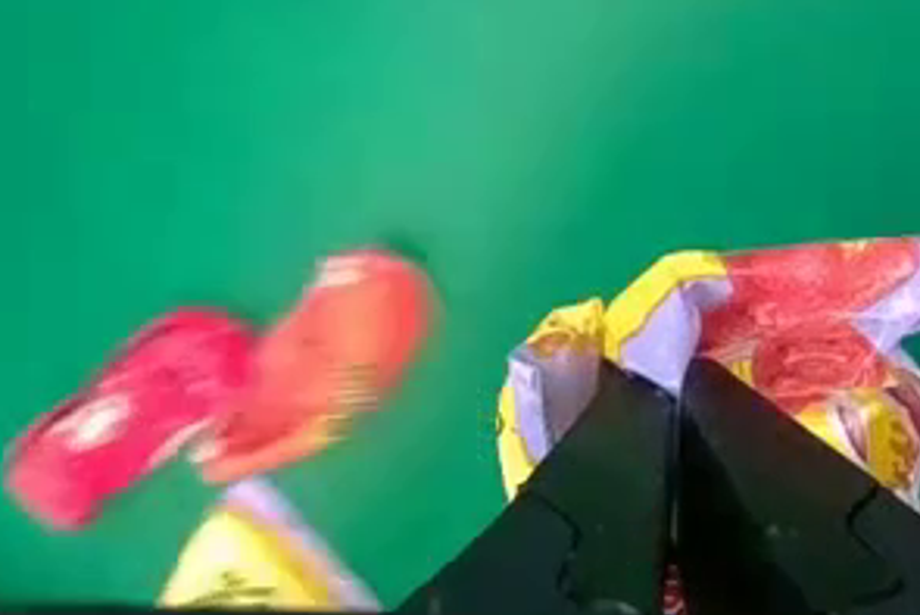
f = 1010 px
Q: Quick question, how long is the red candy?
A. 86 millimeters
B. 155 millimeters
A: A. 86 millimeters
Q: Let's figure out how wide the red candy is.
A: 31 millimeters
